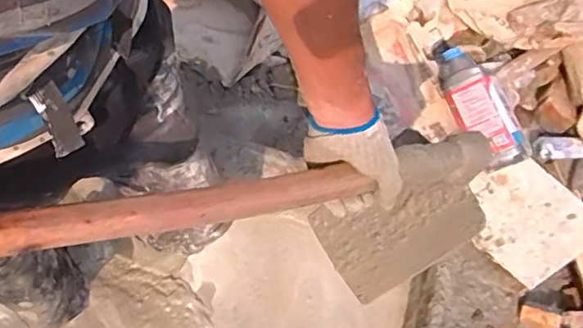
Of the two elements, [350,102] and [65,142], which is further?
[350,102]

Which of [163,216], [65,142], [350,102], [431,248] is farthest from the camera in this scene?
[431,248]

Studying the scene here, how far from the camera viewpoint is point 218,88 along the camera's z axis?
1536mm

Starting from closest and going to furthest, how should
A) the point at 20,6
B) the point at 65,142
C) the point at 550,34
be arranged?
1. the point at 20,6
2. the point at 65,142
3. the point at 550,34

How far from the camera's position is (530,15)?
1643 mm

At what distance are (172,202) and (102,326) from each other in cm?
68.1

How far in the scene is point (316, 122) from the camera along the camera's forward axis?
0.59m

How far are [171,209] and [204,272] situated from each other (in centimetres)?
66.7

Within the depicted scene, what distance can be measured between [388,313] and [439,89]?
2.024ft

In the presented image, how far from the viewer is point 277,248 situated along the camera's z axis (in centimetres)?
117.8

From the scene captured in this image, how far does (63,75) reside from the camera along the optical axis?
1.484 feet

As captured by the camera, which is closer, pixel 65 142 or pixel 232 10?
pixel 65 142

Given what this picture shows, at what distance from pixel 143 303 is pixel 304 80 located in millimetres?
726

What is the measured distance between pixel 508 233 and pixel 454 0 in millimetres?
662

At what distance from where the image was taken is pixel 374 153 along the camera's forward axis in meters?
0.61

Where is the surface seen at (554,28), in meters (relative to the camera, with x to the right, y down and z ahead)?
(0.656, -0.347, 1.600)

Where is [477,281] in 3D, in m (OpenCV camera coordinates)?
(0.420, 0.274, 1.424)

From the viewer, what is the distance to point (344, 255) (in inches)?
34.39

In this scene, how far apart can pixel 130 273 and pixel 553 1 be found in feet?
4.25

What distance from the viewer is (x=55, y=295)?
2.413ft

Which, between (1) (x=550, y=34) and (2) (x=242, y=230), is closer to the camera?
(2) (x=242, y=230)

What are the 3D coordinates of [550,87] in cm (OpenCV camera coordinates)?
(66.7, -20.3, 165.2)

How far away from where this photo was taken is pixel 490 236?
1451 millimetres
